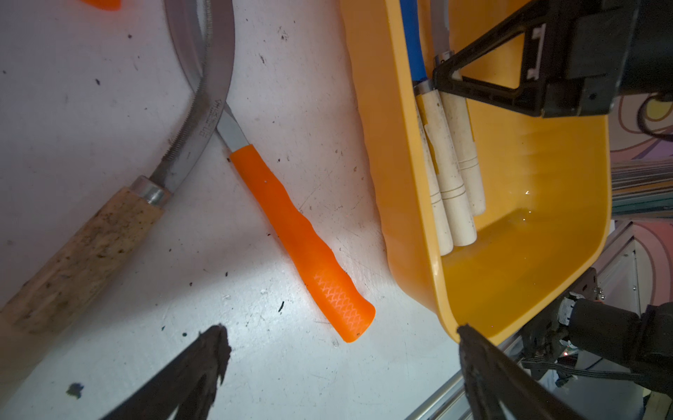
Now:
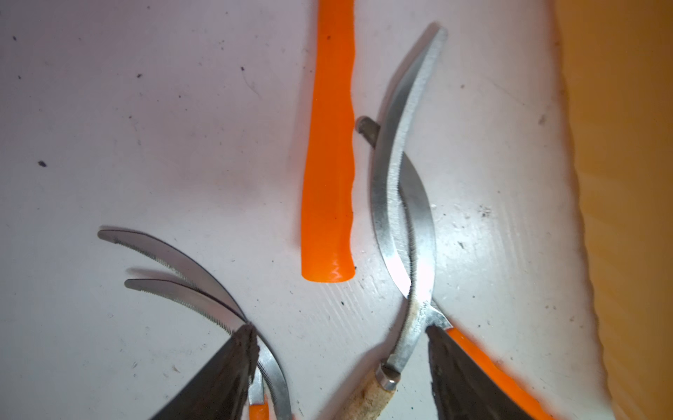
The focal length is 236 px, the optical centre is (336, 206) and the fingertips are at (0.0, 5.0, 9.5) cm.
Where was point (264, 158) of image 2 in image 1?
out of view
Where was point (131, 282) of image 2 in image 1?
out of view
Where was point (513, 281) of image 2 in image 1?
[308, 116]
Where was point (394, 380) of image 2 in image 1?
[163, 196]
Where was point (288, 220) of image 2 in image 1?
out of view
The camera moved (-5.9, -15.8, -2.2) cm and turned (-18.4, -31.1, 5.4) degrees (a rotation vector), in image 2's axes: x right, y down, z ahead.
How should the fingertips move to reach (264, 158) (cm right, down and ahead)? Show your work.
In image 1: out of view, so can't triangulate
Estimated depth ≈ 13.7 cm
Right of the camera ≈ -4.2 cm
Down from the camera ≈ -2.6 cm
Offset = (right, down, depth) - fingertips = (-4.2, -2.6, 13.7) - (0.0, 5.0, 9.5) = (-4.2, -7.6, 4.2) cm
If I closed now, would that point be between the fingertips? no
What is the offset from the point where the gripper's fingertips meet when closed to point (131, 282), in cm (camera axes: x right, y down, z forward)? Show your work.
In image 1: out of view, so can't triangulate
Estimated depth ≈ 16.0 cm
Right of the camera ≈ -14.0 cm
Down from the camera ≈ 4.8 cm
Offset = (right, down, depth) - fingertips = (-14.0, 4.8, 16.0) - (0.0, 5.0, 9.5) = (-14.0, -0.2, 6.5) cm
If I closed now, would that point be between the fingertips? no
